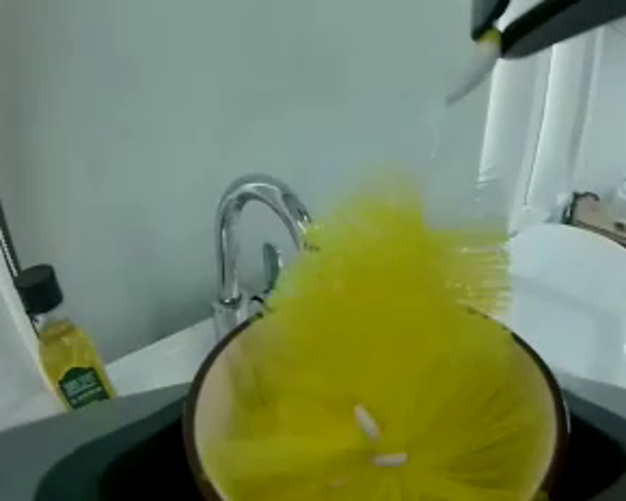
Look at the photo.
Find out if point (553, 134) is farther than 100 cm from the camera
yes
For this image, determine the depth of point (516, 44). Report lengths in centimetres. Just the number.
14.4
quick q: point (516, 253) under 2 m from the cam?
yes
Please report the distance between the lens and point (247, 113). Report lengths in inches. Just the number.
20.4
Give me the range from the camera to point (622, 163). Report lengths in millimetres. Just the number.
2739
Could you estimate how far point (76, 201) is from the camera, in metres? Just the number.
0.401
